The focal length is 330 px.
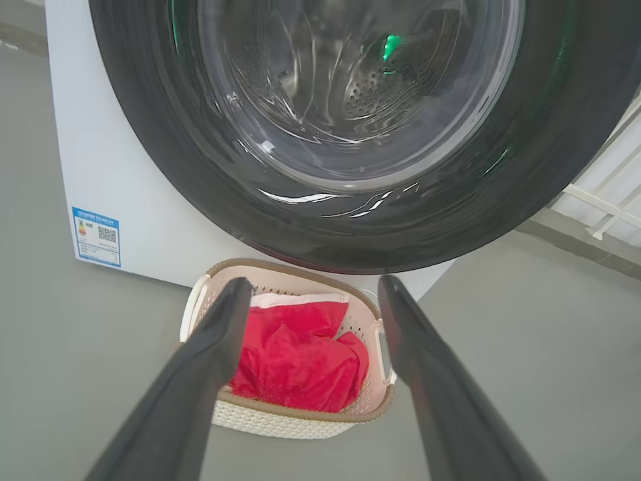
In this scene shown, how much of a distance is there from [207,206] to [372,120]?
0.254m

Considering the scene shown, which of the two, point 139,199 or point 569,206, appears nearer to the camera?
point 139,199

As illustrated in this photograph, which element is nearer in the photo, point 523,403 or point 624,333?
point 523,403

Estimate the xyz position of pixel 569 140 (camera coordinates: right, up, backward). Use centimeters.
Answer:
(27.4, 11.0, -35.8)

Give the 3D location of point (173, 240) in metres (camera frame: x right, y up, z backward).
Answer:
(-0.239, -0.001, -0.522)

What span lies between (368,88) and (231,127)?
0.183 m

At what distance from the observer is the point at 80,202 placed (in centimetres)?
47.3

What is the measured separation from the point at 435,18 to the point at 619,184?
167.1cm

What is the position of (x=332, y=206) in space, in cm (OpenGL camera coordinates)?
(1.8, 4.8, -46.4)

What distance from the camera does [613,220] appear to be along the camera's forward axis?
1.551 meters

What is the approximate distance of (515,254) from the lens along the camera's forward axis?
4.373 ft

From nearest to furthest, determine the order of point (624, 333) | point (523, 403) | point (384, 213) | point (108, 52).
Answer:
1. point (108, 52)
2. point (384, 213)
3. point (523, 403)
4. point (624, 333)

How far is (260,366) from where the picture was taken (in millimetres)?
458

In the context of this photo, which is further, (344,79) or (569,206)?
(569,206)

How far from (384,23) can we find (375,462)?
0.621 meters

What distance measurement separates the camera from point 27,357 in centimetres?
40.2

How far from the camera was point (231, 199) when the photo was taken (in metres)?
0.451

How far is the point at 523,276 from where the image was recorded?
1210 mm

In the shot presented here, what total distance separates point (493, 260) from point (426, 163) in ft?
3.039

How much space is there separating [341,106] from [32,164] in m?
0.633

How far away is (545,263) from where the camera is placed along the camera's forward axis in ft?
4.541

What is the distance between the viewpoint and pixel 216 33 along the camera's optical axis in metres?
0.356

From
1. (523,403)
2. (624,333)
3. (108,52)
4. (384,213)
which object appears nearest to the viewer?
(108,52)
